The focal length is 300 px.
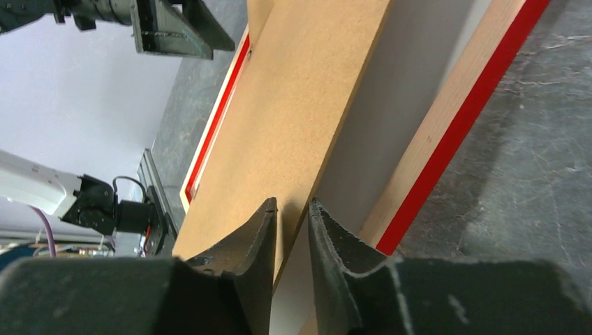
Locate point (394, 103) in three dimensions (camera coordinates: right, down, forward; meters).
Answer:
(0.063, -0.041, 0.190)

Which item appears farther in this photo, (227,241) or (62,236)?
(62,236)

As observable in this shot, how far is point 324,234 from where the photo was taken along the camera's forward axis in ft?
0.31

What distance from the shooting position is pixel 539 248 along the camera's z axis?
13.3 cm

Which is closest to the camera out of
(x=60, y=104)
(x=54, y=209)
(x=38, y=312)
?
(x=38, y=312)

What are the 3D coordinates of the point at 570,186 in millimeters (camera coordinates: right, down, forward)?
(120, 8, 129)

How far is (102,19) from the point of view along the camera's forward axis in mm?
384

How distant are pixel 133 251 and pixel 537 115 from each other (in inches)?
29.51

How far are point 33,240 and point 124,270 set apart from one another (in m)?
1.06

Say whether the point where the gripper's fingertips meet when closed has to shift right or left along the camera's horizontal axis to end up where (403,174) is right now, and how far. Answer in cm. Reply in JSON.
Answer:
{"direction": "right", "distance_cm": 6.6}

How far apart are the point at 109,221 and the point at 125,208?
1.49 inches

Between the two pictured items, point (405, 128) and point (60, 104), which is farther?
point (60, 104)

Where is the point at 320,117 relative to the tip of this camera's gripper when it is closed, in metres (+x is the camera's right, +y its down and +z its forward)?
(0.014, -0.043, 0.004)

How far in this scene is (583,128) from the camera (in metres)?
0.13

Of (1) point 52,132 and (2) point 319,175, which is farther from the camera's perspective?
(1) point 52,132

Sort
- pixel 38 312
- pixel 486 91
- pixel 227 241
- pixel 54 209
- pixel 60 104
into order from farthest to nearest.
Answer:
pixel 60 104, pixel 54 209, pixel 486 91, pixel 227 241, pixel 38 312

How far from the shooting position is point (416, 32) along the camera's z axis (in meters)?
0.19

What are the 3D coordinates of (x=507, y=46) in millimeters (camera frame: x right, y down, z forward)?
(111, -63, 155)

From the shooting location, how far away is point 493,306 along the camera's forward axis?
31 mm

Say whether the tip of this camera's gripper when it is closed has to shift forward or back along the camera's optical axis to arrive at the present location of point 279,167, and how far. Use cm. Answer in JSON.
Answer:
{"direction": "forward", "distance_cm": 2.7}

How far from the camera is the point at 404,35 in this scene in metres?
0.19

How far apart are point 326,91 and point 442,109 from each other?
6.9 centimetres

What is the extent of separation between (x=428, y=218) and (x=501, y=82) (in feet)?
0.27

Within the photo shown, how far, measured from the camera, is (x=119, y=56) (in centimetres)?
72.9

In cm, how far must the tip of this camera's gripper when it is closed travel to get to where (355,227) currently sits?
6.3

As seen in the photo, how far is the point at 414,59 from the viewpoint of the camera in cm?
18.9
